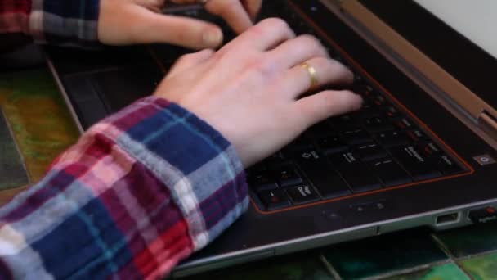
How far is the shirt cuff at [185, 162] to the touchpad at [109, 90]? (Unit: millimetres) 164
